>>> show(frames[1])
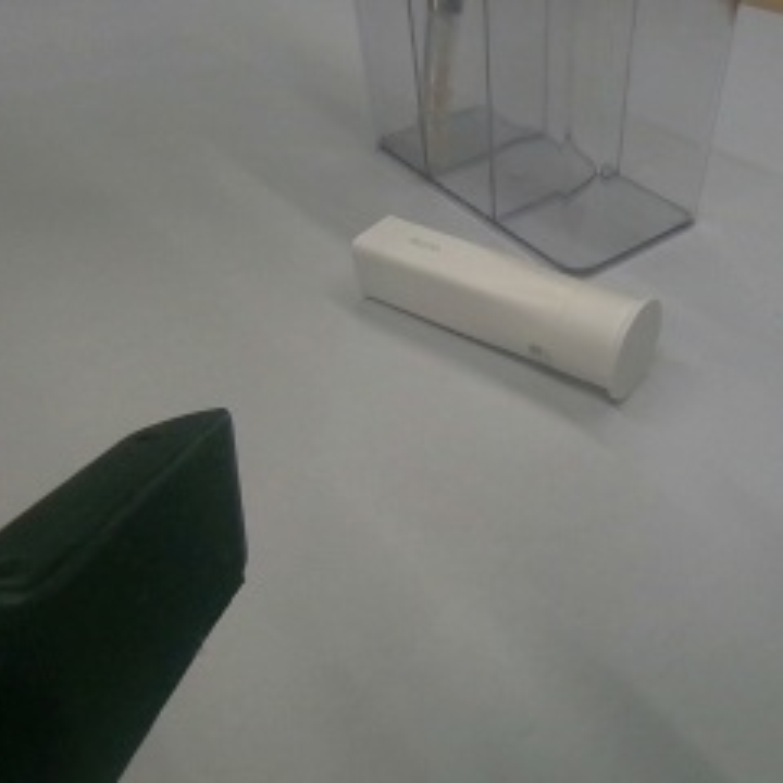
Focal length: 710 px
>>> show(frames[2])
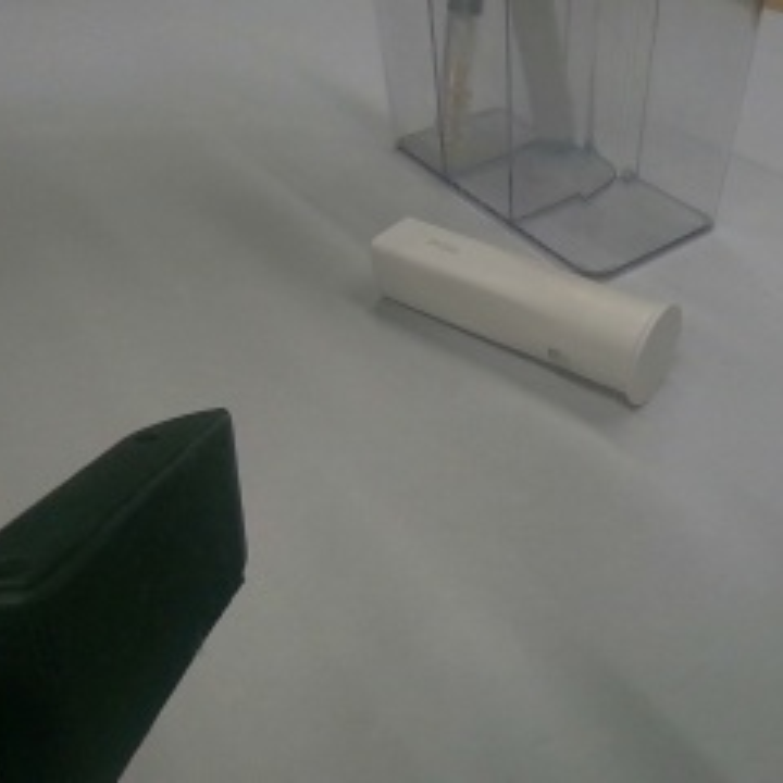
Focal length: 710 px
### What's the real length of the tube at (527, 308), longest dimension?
Somewhere around 3.5 in.

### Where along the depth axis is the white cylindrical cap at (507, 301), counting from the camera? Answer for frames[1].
The white cylindrical cap at (507, 301) sits about 7.2 in away.

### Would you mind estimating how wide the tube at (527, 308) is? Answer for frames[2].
About 0.9 in.

